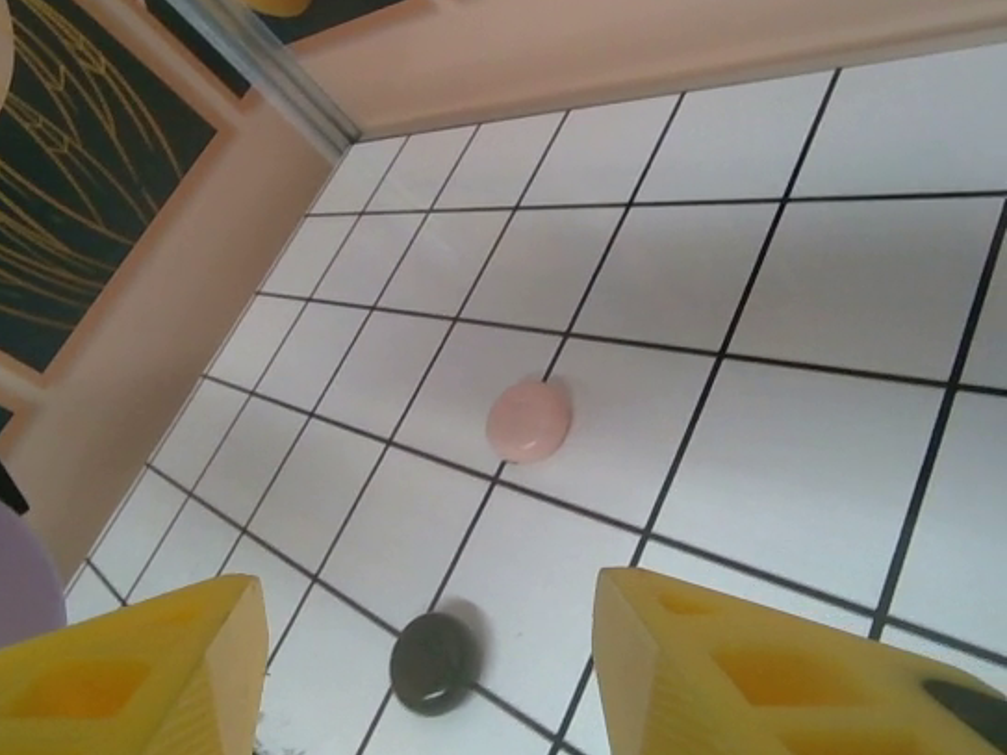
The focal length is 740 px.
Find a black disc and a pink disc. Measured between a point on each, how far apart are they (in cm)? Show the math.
Black disc: pixel (434, 663), depth ≈ 36.2 cm
Pink disc: pixel (531, 422), depth ≈ 40.6 cm
Difference in the image plane ≈ 12.7 cm
Depth difference = 40.6 − 36.2 = 4.4 cm
Distance = √(difference in the image plane² + depth difference²) = √(12.7² + 4.4²) = 13.4 cm
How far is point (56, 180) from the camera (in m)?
0.69
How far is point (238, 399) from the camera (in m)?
0.66
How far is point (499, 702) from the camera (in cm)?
34.6
